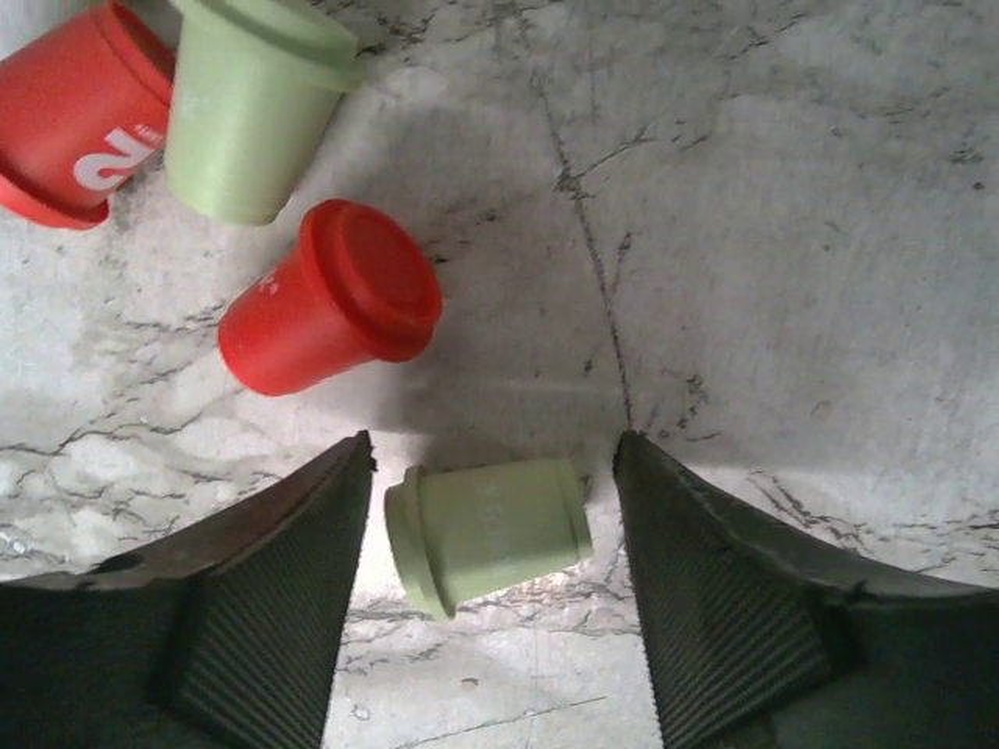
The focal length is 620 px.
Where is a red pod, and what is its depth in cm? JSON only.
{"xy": [351, 300], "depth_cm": 11.6}
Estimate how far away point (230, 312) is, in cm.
13.5
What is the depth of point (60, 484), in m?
0.18
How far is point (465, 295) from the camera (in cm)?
14.7
